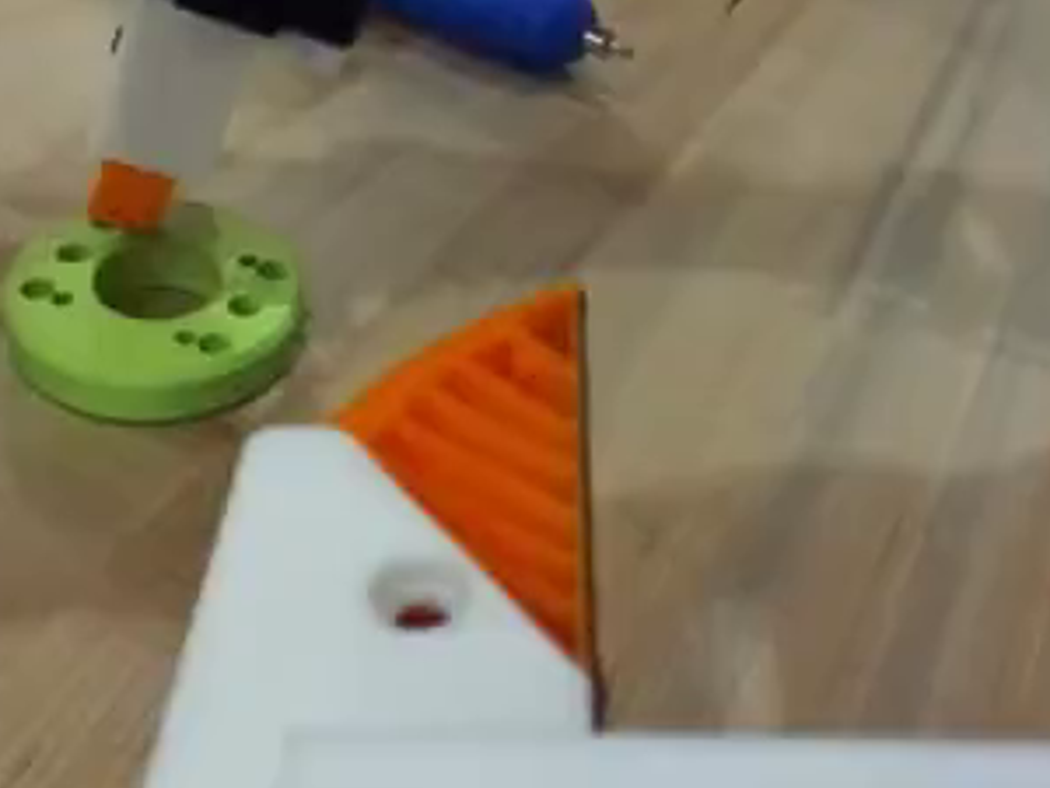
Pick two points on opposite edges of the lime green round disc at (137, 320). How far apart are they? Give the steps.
Actual size: about 8.3 cm
Endpoints: (11, 344), (297, 292)
Apparent size = sqrt((297 - 11)^2 + (344 - 292)^2) = 291 px
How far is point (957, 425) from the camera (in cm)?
43.6
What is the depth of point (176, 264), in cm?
41.4
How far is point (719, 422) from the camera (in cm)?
41.7
